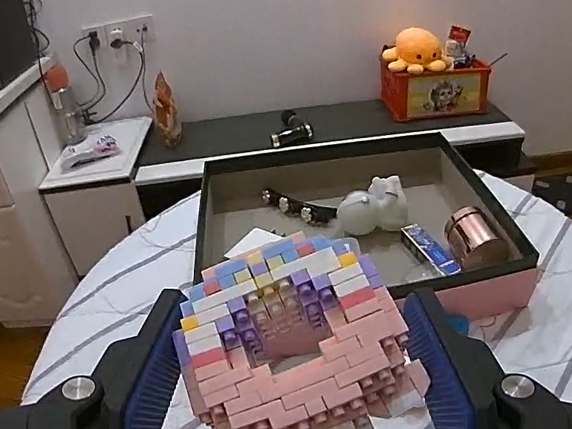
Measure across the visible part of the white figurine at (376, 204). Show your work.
True size: about 6.8 cm
Endpoints: (337, 211), (405, 200)
Size in pixels = sqrt((405 - 337)^2 + (211 - 200)^2) = 69 px
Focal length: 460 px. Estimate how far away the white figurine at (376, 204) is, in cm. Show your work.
Depth = focal length * true size / size in pixels = 460 * 6.8 / 69 = 45.3 cm
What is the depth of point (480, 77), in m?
1.34
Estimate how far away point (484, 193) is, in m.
0.42
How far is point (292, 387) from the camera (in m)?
0.09
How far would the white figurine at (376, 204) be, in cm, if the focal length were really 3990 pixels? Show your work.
Depth = focal length * true size / size in pixels = 3990 * 6.8 / 69 = 393.2 cm
